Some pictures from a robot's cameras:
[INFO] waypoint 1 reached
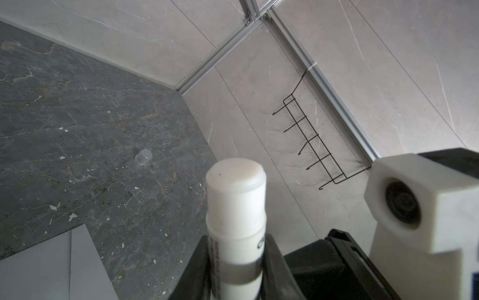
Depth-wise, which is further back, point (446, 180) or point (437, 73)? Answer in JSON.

{"result": "point (437, 73)"}

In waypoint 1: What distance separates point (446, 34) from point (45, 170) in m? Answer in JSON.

{"result_m": 0.989}

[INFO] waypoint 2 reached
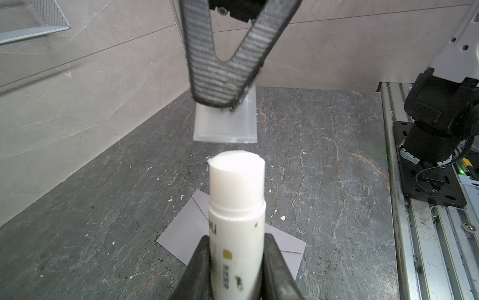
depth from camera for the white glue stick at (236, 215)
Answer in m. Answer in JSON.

{"result_m": 0.070}

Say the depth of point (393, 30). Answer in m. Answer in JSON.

{"result_m": 0.477}

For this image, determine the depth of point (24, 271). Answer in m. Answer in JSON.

{"result_m": 0.311}

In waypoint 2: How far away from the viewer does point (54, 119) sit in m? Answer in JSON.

{"result_m": 0.460}

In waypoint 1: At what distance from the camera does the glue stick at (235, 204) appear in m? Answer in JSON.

{"result_m": 0.063}

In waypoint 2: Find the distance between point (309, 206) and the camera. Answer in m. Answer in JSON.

{"result_m": 0.313}

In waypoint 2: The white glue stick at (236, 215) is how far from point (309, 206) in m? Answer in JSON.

{"result_m": 0.280}

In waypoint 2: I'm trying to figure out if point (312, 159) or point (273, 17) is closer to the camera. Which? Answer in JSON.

{"result": "point (273, 17)"}

